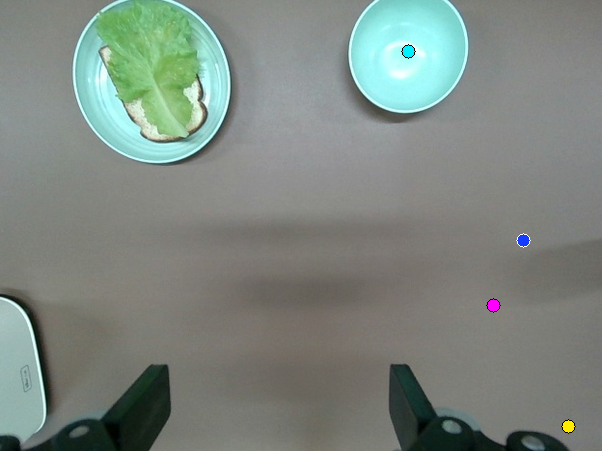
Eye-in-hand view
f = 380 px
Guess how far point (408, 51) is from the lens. Somewhere near 46.4 cm.
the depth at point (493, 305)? Depth: 53.2 cm.
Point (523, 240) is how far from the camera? Depth: 51.3 cm.
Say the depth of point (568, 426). Estimated at 56.5 cm.
